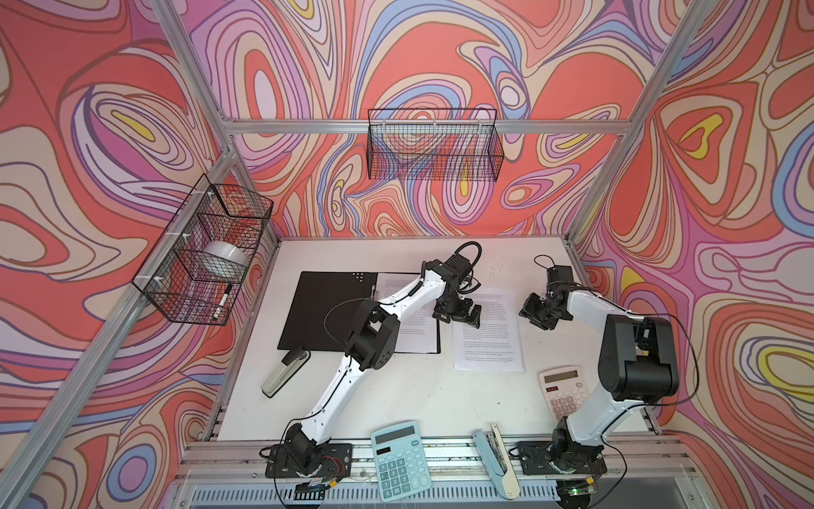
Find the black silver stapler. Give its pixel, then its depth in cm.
(281, 376), 84.6 cm
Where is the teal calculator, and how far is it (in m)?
(400, 461), 0.729 m
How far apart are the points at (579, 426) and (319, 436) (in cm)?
54.2
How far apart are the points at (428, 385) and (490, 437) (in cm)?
20.0
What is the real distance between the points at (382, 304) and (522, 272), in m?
0.684
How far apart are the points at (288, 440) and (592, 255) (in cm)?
113.7
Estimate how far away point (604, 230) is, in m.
1.080
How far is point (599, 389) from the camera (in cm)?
56.2
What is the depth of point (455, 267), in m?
0.835
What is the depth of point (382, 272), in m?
1.129
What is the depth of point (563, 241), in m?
1.261
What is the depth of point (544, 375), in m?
0.844
